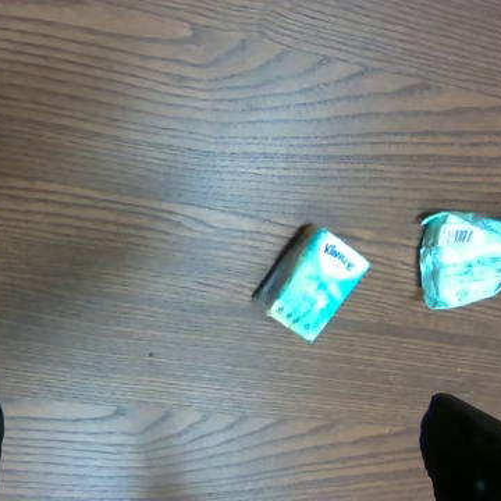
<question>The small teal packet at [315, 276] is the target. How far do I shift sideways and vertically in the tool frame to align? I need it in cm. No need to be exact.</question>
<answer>right: 8 centimetres; down: 9 centimetres</answer>
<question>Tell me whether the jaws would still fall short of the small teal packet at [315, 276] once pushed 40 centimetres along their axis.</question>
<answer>no</answer>
